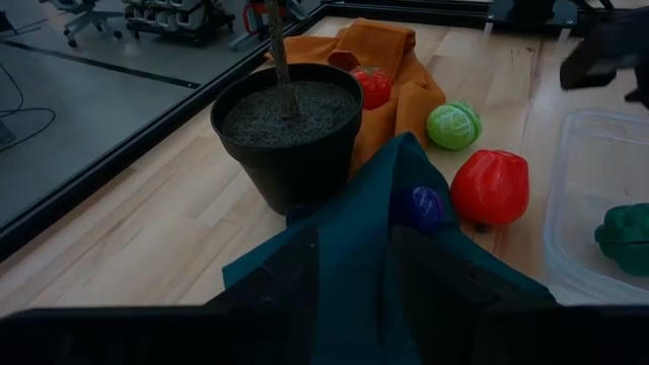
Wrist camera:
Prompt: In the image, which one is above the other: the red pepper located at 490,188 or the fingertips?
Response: The red pepper located at 490,188.

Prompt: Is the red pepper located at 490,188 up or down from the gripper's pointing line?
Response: Down.

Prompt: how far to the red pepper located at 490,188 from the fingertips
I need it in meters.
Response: Around 0.177 meters.

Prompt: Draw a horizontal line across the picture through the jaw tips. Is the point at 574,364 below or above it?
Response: Below.

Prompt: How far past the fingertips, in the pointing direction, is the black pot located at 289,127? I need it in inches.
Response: Around 6.3 inches.

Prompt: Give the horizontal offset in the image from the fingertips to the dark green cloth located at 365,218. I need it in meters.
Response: Right: 0.014 meters.

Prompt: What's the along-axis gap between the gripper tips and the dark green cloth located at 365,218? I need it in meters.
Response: Around 0.088 meters.

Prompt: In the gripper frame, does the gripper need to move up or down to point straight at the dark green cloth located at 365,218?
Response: Down.

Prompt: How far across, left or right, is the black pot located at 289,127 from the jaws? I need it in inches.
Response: Left: 1.6 inches.

